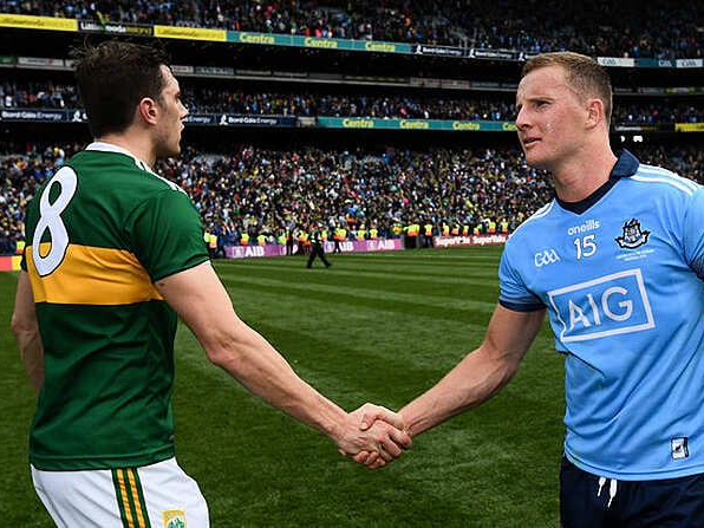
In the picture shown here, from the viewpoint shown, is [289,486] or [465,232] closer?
[289,486]

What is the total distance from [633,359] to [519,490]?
3057mm

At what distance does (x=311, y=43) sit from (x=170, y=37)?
9.11 metres

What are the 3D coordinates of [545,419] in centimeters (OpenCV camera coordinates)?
(182, 147, 695)

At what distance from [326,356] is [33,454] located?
789 cm

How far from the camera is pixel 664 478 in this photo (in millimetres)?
2459

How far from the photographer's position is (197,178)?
149 ft

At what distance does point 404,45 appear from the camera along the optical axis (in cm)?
5300

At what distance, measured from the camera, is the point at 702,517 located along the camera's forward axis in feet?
7.98

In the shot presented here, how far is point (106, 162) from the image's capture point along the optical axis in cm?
254

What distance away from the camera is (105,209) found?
2424 millimetres

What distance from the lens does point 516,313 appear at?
302 cm

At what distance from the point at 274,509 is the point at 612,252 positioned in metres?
3.53

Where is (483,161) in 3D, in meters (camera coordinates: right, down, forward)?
(10.06, -7.84, 56.61)

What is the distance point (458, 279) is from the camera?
20.3 meters

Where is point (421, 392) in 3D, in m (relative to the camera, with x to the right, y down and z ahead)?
(0.76, 1.41, 8.17)

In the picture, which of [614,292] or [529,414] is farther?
[529,414]

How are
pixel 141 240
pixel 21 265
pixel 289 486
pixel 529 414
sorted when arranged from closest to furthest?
1. pixel 141 240
2. pixel 21 265
3. pixel 289 486
4. pixel 529 414

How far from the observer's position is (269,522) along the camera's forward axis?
16.6 feet

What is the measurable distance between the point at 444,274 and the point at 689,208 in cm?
1963

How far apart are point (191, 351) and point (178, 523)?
943 cm

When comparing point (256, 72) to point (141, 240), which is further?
point (256, 72)

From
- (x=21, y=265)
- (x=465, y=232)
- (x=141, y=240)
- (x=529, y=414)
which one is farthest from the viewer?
(x=465, y=232)
